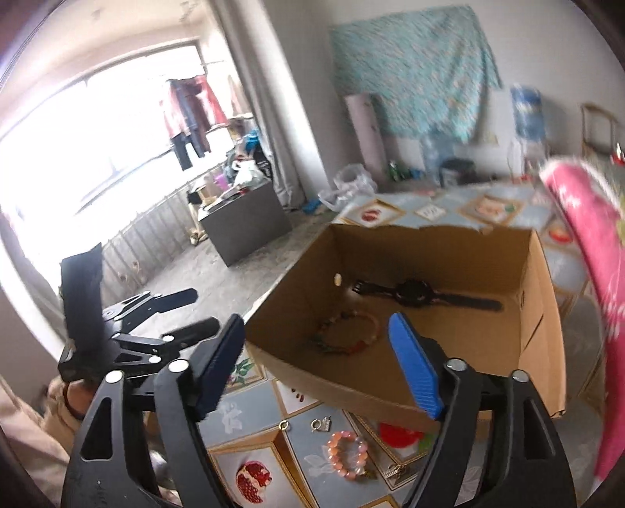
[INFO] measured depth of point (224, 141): 2.143 m.
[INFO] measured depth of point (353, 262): 0.363 m.
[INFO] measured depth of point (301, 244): 1.462 m.
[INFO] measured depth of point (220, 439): 0.217 m.
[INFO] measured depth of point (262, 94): 1.370 m.
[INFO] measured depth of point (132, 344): 0.125 m.
